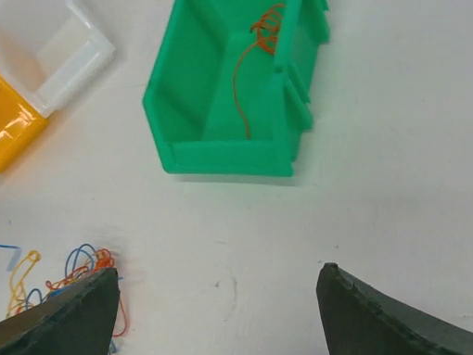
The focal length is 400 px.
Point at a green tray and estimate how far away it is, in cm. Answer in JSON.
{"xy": [197, 125], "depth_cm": 37.8}
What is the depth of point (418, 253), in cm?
27.2
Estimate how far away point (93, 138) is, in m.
0.47
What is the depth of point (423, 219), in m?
0.28
